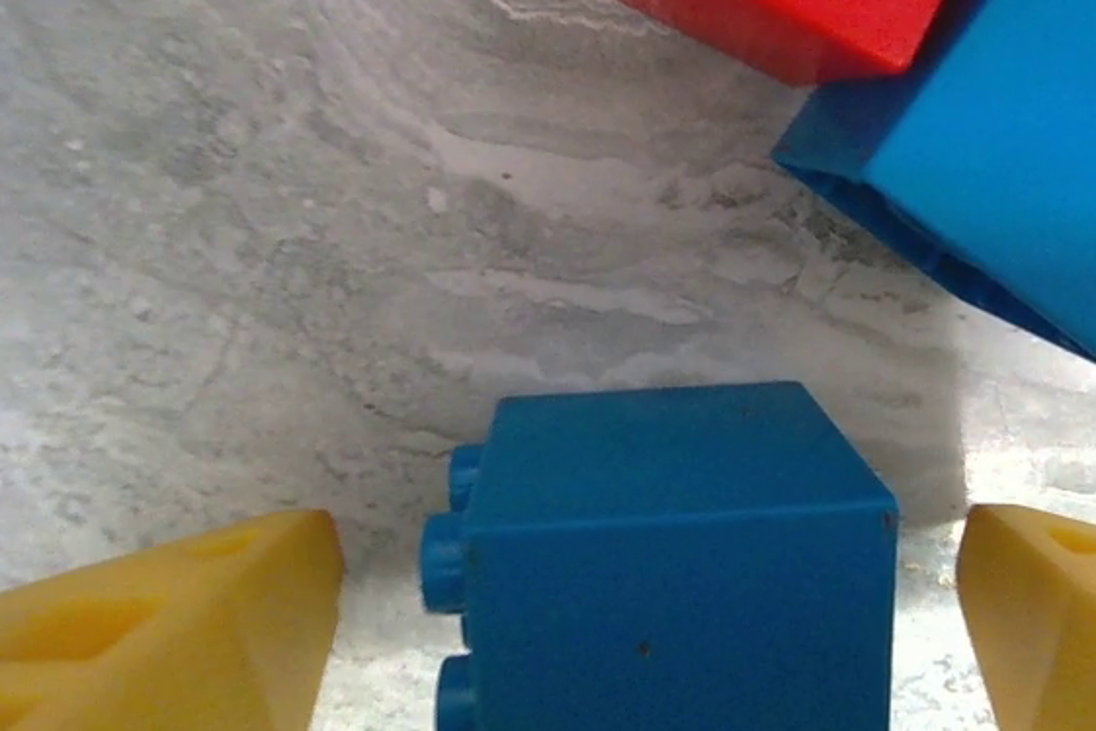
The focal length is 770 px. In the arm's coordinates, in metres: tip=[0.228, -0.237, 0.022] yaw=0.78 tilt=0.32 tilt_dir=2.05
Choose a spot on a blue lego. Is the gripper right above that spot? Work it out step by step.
Blue lego: pixel (667, 559)
Where the gripper would land: (645, 551)
Offset right in the image ≈ 0.000 m
Offset up in the image ≈ 0.013 m
Image right, in the arm's axes = (cos(yaw), sin(yaw)) = (cos(0.78), sin(0.78)) = (0.711, 0.703)
Image up, in the arm's axes = (-sin(yaw), cos(yaw)) = (-0.703, 0.711)
Move = offset right * image right + offset up * image up = 0.000 * (0.711, 0.703) + 0.013 * (-0.703, 0.711) = (-0.009, 0.009) m
Goal = tip + move = (0.228, -0.237) + (-0.009, 0.009) = (0.219, -0.228) m
Length of the move = sqrt((-0.009)^2 + 0.009^2) = 0.013 m
Lined up (within 0.02 m)? 0.013 < 0.02, so yes
